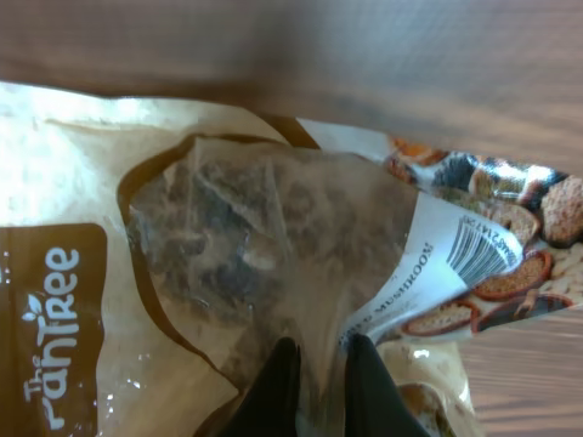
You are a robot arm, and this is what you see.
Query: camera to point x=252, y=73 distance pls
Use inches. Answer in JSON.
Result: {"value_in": 6.6}
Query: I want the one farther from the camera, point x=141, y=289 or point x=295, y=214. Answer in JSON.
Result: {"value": "point x=141, y=289"}
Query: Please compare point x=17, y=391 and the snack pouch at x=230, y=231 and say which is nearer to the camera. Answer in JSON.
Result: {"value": "snack pouch at x=230, y=231"}
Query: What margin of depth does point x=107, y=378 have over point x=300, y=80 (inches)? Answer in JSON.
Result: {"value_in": 2.2}
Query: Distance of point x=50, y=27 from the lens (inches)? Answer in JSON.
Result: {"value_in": 6.5}
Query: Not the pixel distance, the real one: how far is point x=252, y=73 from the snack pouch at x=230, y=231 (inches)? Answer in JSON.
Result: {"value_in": 2.7}
